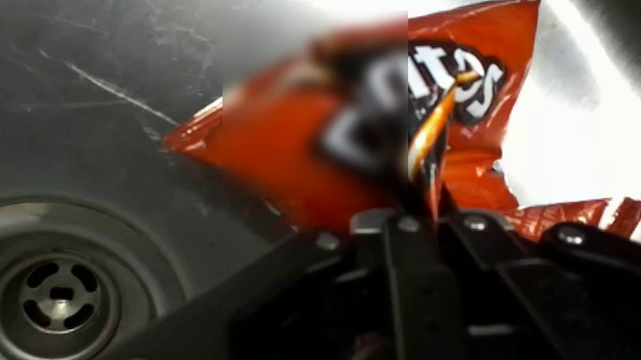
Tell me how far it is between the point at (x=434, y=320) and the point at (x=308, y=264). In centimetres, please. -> 3.1 cm.
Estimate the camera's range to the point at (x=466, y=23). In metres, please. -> 0.159 m.
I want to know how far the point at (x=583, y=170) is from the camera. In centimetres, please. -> 26.1 cm.
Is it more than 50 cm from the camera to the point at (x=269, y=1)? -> Nope.
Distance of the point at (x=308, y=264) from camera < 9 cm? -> Nope.
